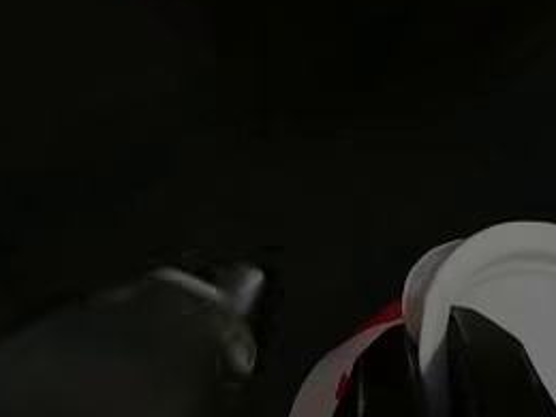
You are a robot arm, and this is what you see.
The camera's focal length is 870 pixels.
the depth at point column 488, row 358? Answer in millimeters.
88 mm

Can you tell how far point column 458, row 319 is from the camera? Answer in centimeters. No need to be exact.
10 cm

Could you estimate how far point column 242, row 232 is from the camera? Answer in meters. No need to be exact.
0.70 m

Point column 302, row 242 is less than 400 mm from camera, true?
no

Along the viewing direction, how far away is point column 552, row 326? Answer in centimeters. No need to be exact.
13 cm

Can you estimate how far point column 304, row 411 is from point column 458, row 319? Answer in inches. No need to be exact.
2 in

